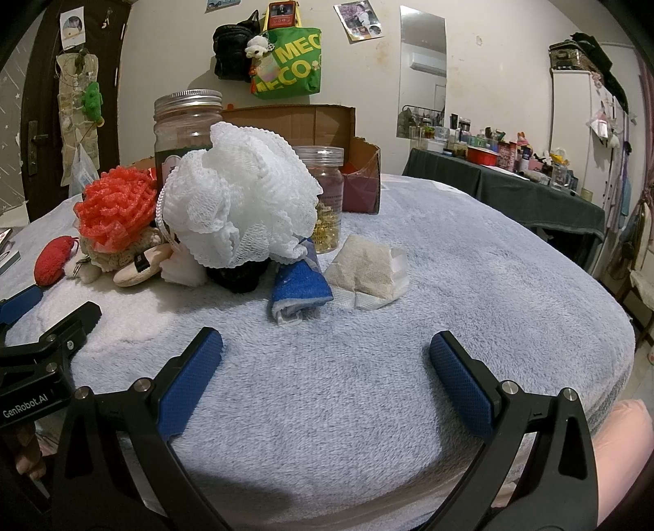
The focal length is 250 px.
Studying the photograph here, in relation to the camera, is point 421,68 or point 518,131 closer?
point 421,68

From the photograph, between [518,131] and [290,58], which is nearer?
[290,58]

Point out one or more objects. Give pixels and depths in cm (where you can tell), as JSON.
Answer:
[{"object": "rolled blue cloth", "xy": [297, 291], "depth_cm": 11.9}, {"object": "pale sachet", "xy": [365, 271], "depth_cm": 14.3}, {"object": "white mesh pouf", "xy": [237, 204]}, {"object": "smaller jar", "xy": [325, 200], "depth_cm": 17.5}]

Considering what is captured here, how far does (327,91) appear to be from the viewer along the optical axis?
3.639ft

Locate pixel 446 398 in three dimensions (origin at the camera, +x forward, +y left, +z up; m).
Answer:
(0.082, -0.049, -0.055)

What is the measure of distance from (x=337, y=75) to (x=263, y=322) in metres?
1.38

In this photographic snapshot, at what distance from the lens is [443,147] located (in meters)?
1.17

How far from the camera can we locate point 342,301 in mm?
137

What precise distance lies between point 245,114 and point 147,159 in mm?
213

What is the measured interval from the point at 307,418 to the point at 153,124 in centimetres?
168.7

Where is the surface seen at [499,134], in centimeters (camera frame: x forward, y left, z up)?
(107.5, -102.0, 73.8)

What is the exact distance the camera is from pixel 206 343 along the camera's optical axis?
8.8cm

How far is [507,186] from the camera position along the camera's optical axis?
0.70 m

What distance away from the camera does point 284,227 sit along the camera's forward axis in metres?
0.12

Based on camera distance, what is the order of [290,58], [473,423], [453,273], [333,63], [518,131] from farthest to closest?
[518,131] > [333,63] > [290,58] > [453,273] > [473,423]

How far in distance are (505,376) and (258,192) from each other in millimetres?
142

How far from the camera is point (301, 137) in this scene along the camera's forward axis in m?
0.45

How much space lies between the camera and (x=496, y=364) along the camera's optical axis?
9.3 cm
